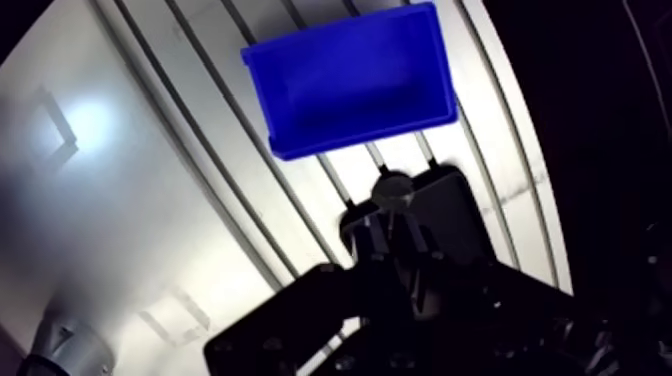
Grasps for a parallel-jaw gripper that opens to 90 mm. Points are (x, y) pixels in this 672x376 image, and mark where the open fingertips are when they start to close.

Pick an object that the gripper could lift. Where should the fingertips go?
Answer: [[409, 220], [481, 185]]

